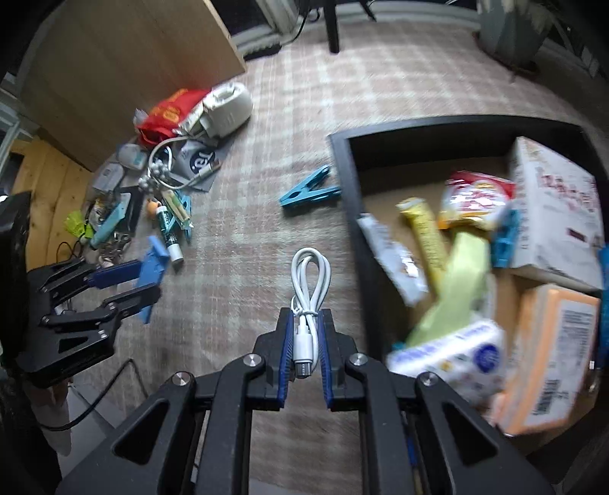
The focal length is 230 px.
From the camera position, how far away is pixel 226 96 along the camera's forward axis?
0.903ft

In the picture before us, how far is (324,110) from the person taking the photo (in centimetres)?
27.5

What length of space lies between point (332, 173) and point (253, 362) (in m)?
0.22

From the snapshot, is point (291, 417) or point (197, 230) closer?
point (291, 417)

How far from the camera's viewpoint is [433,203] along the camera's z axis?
0.20 metres

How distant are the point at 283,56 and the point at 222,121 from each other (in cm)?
21.3

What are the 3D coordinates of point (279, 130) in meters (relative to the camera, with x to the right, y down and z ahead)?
(-0.034, -0.170, 0.289)

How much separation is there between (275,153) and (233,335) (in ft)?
0.75

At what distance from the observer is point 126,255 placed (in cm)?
33.9

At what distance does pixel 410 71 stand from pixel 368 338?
37.5 centimetres

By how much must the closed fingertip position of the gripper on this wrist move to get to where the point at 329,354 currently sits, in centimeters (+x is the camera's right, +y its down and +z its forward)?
(0.9, 0.2, -4.5)

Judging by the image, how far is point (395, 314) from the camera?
196 millimetres

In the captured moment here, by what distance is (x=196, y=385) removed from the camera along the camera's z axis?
6.7 cm

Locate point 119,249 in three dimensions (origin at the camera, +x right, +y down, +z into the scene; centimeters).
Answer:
(-35.1, -0.9, 34.6)

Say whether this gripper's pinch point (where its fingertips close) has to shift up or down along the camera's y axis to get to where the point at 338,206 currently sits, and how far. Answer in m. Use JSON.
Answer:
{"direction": "up", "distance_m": 0.086}

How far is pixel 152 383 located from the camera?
10.49 inches

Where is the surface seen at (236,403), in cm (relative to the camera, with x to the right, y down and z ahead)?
(-1.9, 4.3, 5.6)

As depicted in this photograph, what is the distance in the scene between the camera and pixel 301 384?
0.690 ft

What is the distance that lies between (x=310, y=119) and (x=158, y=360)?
0.40m

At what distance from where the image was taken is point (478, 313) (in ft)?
0.49

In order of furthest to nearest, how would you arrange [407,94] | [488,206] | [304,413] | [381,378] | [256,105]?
[256,105] > [407,94] > [304,413] > [488,206] > [381,378]

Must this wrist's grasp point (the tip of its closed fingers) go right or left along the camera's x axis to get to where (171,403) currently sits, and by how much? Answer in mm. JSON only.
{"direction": "left", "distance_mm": 41}

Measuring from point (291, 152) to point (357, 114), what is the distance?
101mm

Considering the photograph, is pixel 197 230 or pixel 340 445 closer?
pixel 340 445

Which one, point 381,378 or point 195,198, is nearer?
point 381,378

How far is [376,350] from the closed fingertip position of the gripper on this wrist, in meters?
0.07

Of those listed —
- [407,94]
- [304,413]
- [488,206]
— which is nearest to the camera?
[488,206]
